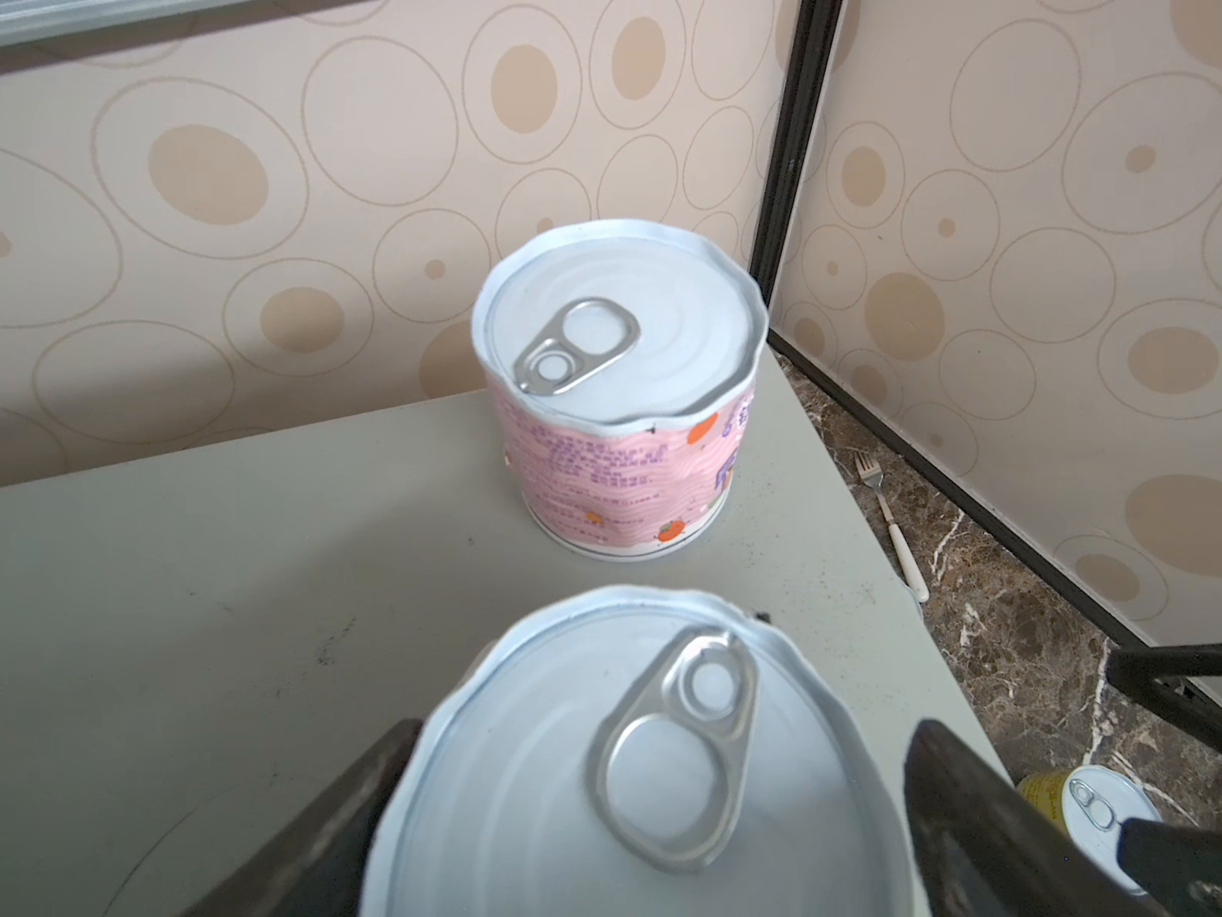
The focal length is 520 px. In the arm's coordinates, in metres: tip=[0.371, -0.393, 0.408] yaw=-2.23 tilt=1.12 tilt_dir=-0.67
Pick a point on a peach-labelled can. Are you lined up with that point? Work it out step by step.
Peach-labelled can: at (616, 316)
Going straight down, the gripper lands at: (664, 755)
Gap right in the picture ≈ -0.013 m
Gap up in the picture ≈ 0.090 m
Picture right, in the arm's axes = (cos(yaw), sin(yaw)) = (cos(-2.23), sin(-2.23)) = (-0.612, -0.790)
Picture up, in the arm's axes = (-sin(yaw), cos(yaw)) = (0.790, -0.612)
Move = gap right · picture right + gap up · picture up = -0.013 · (-0.612, -0.790) + 0.090 · (0.790, -0.612) = (0.079, -0.045) m
Goal = tip + move = (0.371, -0.393) + (0.079, -0.045) = (0.450, -0.438) m
Distance to move = √(0.079² + (-0.045)²) = 0.091 m
Lined up (within 0.02 m)? 0.091 ≥ 0.02, so no
